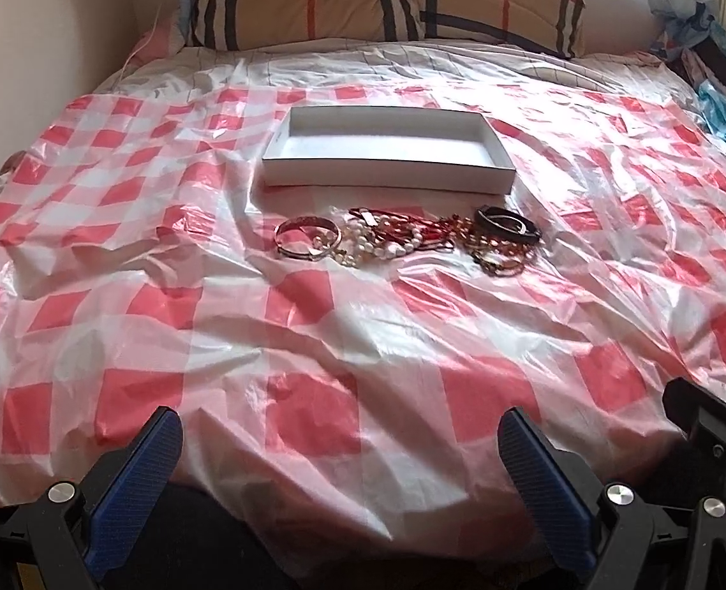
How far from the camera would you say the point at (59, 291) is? 0.287 meters
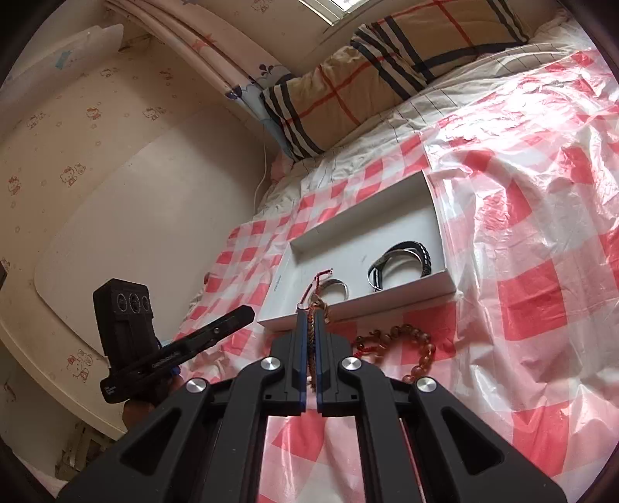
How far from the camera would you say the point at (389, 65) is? 0.596 meters
